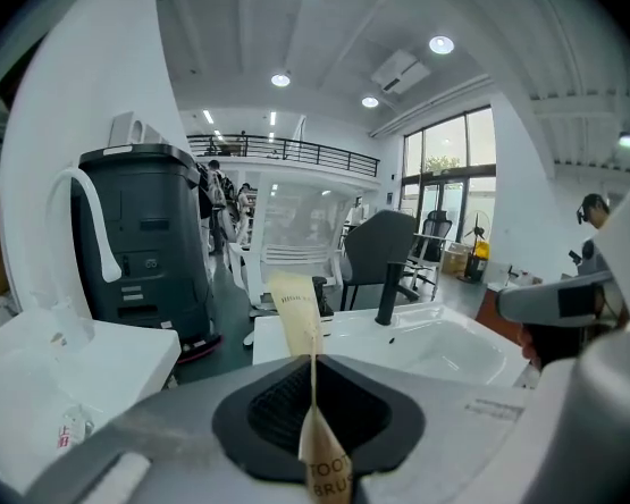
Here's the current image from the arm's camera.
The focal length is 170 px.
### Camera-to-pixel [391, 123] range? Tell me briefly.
Maybe 4493 millimeters.

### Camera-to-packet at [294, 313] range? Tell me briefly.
Maybe 126 millimeters.

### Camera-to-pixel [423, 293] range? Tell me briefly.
Maybe 2007 millimeters.

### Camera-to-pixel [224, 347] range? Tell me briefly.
Maybe 779 millimeters.

